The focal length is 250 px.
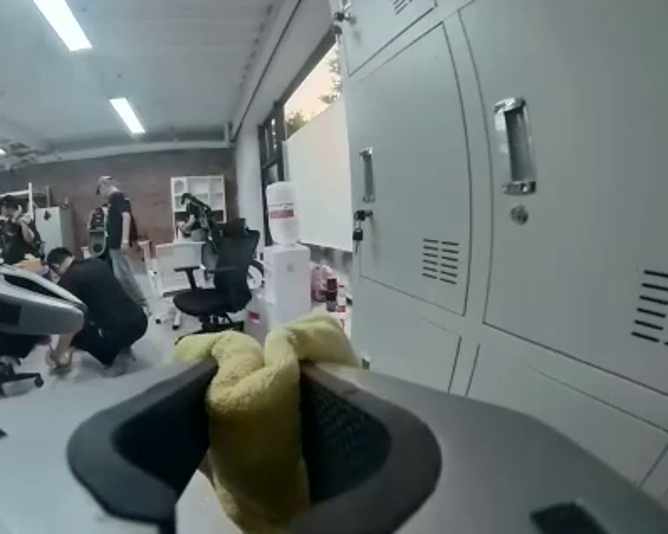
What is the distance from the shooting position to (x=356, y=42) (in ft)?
1.45

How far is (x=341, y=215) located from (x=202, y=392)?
206.3 centimetres

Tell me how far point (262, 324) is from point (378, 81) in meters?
1.97

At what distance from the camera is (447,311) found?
0.40m

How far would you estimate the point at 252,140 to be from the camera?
380.2cm

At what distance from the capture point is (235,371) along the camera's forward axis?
0.09m

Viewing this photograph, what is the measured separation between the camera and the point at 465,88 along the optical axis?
0.29m

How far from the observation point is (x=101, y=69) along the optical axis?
1469mm

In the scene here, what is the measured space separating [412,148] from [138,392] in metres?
0.46

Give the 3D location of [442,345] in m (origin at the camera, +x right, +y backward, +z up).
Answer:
(0.174, -0.408, -0.123)

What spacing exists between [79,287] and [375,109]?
1.72 metres

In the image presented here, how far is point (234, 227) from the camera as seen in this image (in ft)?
6.88

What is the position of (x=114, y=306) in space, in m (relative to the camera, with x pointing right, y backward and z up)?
(-1.351, -1.206, -0.296)

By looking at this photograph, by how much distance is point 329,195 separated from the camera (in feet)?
7.31

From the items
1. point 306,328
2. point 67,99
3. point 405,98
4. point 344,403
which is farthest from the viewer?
point 67,99

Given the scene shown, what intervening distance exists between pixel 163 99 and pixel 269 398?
4.15 metres

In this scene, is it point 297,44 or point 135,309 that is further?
point 297,44

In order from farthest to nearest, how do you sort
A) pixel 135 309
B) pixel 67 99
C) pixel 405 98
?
1. pixel 67 99
2. pixel 135 309
3. pixel 405 98

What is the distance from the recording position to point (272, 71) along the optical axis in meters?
2.23

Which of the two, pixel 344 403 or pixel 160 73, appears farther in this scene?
pixel 160 73

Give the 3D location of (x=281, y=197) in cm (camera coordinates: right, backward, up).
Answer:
(-36.5, -173.6, 50.0)

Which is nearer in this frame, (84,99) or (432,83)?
(432,83)

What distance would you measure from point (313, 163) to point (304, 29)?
1.25m
